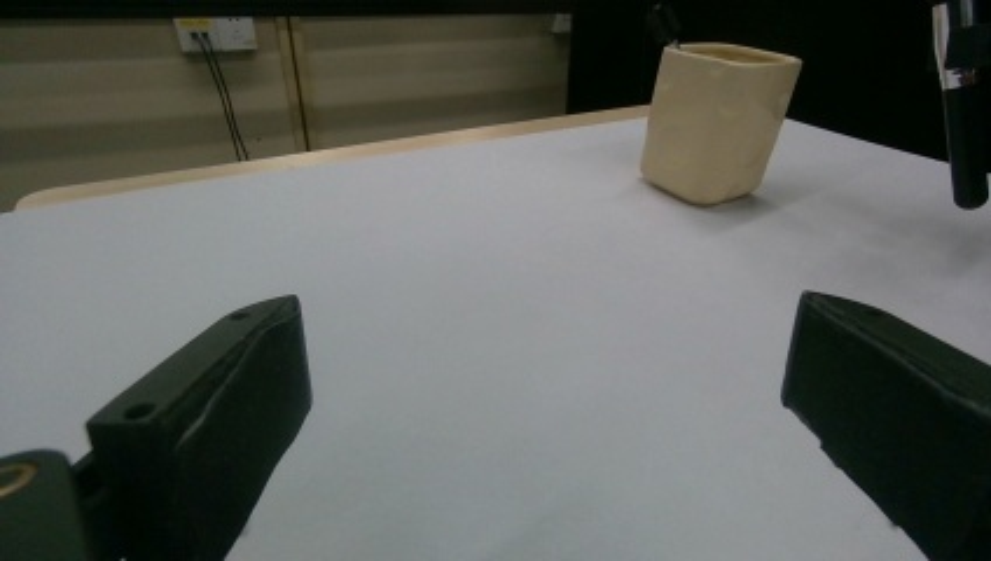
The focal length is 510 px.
Calculate the distance from the holder at (716, 120) to the brush handle at (964, 115). Answer in cm. Number only. -> 13.9
